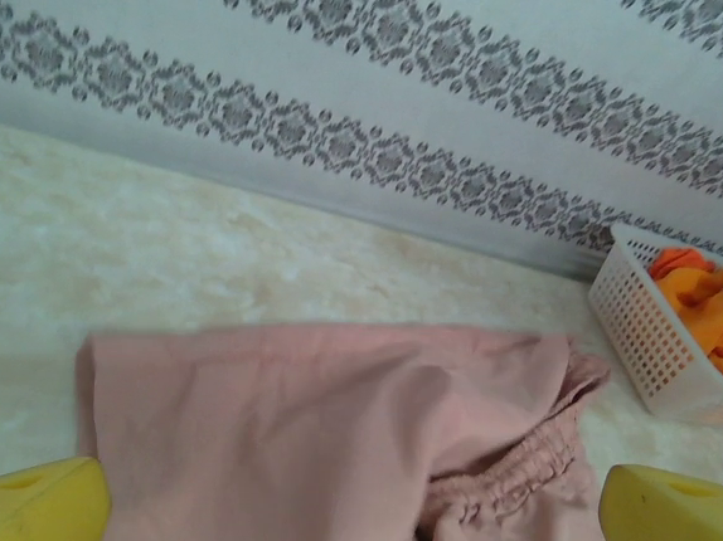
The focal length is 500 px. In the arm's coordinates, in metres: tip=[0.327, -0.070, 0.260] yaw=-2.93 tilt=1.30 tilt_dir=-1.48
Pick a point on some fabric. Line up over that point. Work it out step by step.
Fabric: at (321, 440)
Going straight down, the gripper lands: below the image
Offset right in the image ~ 0.063 m
Offset up in the image ~ 0.141 m
Image right, in the arm's axes = (cos(yaw), sin(yaw)) = (cos(-2.93), sin(-2.93)) = (-0.978, -0.210)
Image up, in the arm's axes = (-sin(yaw), cos(yaw)) = (0.210, -0.978)
Move = offset right * image right + offset up * image up = 0.063 * (-0.978, -0.210) + 0.141 * (0.210, -0.978) = (-0.032, -0.151) m
Target = tip + move = (0.327, -0.070) + (-0.032, -0.151) = (0.295, -0.221) m
Distance to move = sqrt((-0.032)**2 + (-0.151)**2) = 0.154 m
Lined up to begin with (within 0.02 m)? 0.154 >= 0.02, so no
